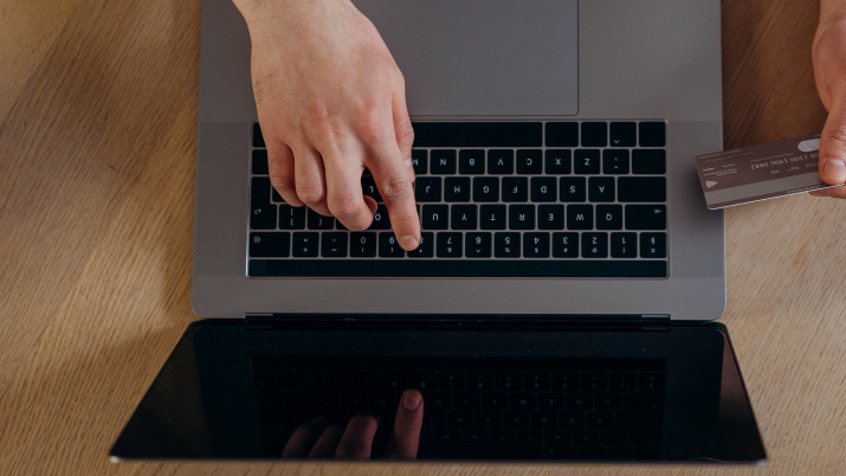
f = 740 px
Can you tell how far the keyboard key seen at (477, 134) is from the camera? Answer: around 482 mm
Give an estimate of the overall length of the keyboard key seen at (477, 134). Answer: around 82 mm
What size is the laptop keyboard seen at (492, 206) along its longest edge? Answer: around 266 mm
What distance separates the laptop seen at (499, 252) from the camera? Answer: around 470 mm
